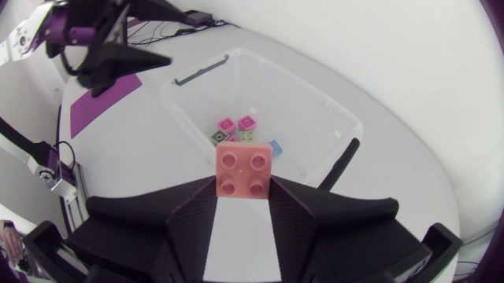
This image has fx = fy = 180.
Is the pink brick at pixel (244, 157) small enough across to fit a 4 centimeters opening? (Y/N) Y
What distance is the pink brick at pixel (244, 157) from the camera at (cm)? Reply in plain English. Maybe 9.4 centimeters.
